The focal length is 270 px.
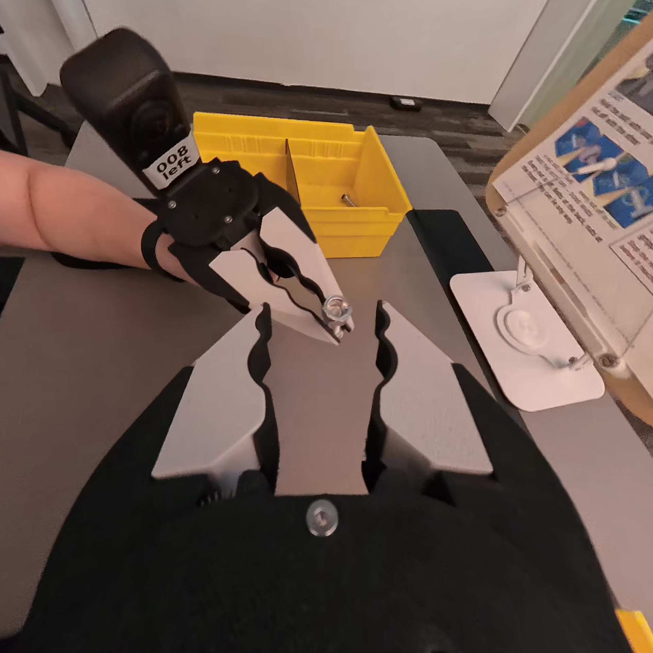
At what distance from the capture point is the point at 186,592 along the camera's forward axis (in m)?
0.042

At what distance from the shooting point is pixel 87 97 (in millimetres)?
116

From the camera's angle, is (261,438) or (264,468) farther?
(264,468)

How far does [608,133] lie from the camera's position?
0.261 metres

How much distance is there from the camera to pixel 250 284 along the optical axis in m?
0.184

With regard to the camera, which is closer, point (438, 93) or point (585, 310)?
point (585, 310)

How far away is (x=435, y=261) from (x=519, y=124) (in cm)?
349.8

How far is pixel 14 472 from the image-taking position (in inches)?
9.74

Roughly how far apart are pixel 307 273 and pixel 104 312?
301 millimetres

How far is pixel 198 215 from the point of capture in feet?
0.626

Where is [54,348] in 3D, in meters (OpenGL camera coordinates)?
(-0.304, -0.024, -0.306)

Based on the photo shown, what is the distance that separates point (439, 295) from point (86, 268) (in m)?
0.497

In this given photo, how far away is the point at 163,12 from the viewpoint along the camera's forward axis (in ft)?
5.995

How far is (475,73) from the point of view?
252.5cm

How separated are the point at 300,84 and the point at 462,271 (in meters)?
2.727

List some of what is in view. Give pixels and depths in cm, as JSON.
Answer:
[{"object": "grey table", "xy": [106, 335], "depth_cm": 32.1}, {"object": "instruction board", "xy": [583, 212], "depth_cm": 27.0}, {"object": "yellow bin", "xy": [353, 226], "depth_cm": 37.7}]

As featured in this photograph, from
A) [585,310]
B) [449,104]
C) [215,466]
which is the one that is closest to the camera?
[215,466]

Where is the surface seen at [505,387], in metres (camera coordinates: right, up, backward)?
(0.237, -0.081, -0.363)
